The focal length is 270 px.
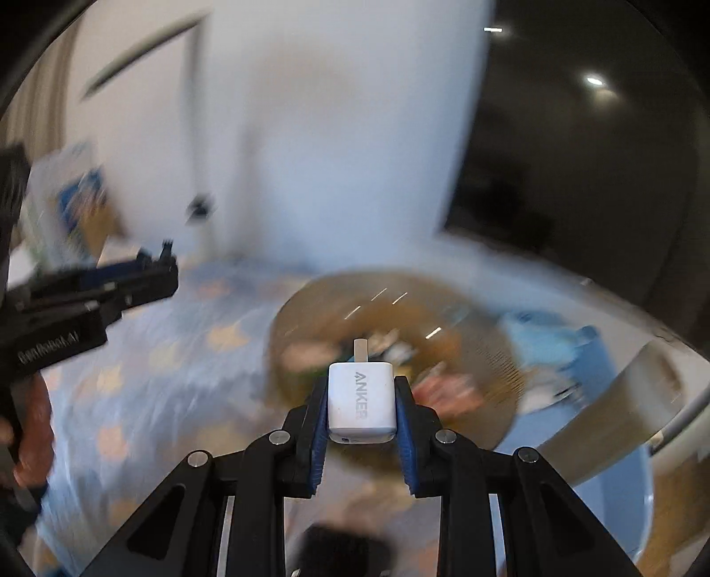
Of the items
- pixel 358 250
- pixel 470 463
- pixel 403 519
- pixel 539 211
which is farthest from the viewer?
pixel 358 250

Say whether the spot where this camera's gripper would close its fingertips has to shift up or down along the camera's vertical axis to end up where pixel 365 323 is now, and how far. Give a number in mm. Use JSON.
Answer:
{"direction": "up", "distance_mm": 25}

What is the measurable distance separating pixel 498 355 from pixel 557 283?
23.2 cm

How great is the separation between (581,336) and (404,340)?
0.305 metres

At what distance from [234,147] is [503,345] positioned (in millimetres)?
479

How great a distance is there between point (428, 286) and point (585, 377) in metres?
0.311

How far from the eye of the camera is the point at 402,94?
0.269m

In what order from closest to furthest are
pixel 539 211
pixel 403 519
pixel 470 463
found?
1. pixel 470 463
2. pixel 403 519
3. pixel 539 211

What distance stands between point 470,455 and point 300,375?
0.704ft

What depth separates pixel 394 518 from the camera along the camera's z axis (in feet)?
0.616

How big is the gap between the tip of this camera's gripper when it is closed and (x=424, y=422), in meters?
0.050

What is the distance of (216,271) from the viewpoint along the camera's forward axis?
14.85 inches

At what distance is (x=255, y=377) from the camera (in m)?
0.284

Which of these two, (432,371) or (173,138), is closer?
(432,371)

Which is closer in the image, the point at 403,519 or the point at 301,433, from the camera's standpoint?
the point at 301,433

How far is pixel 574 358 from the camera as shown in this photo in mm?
350

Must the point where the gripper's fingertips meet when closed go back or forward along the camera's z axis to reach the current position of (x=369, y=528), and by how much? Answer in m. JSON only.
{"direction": "forward", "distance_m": 0.049}

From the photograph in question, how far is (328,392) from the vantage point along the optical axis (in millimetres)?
106

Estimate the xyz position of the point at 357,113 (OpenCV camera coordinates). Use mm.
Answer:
(0, -269, 297)

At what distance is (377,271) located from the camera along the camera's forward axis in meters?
0.348

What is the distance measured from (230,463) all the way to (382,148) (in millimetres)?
380

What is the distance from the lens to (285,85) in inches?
10.93

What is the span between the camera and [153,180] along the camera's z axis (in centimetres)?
39.0

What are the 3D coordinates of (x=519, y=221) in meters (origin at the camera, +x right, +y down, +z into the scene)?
(0.178, -0.102, 0.250)

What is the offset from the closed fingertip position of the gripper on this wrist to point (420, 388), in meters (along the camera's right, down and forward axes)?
(0.062, 0.039, 0.137)

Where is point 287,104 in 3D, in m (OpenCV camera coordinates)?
(-0.100, -0.299, 0.296)

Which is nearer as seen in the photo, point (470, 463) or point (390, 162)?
point (470, 463)
